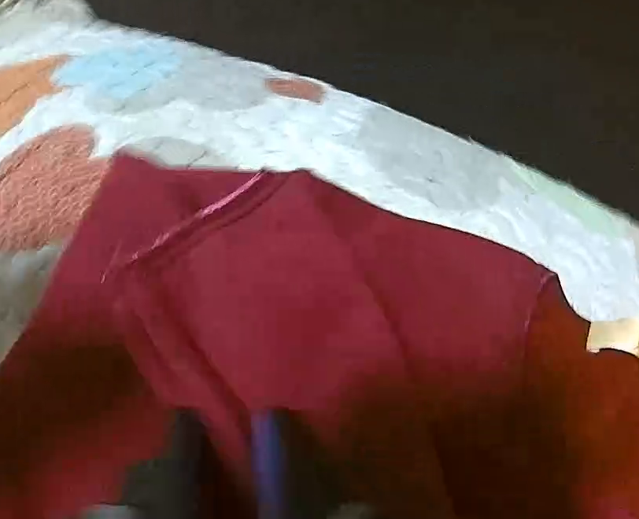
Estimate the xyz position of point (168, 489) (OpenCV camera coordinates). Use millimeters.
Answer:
(-26, 42, 78)

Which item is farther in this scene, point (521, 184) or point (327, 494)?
point (521, 184)

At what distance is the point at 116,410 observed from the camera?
0.12 m

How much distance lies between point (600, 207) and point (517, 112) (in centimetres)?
8.1

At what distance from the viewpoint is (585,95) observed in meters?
0.25

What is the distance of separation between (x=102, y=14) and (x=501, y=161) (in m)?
0.37

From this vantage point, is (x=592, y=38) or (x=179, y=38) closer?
(x=592, y=38)

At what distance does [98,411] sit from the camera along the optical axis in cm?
12.3

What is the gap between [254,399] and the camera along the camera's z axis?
127mm

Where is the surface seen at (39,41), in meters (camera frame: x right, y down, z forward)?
(-0.270, -0.231, 0.399)

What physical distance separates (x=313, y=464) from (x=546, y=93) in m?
0.26

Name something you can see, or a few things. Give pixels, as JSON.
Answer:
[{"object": "shirt", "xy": [411, 309]}]

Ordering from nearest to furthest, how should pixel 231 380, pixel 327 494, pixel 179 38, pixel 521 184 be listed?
pixel 327 494, pixel 231 380, pixel 521 184, pixel 179 38

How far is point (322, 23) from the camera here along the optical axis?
12.14 inches

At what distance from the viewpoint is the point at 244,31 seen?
1.104 feet

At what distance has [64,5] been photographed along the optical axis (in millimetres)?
399

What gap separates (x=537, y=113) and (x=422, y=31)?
0.283ft

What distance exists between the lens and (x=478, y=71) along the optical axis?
0.28 meters
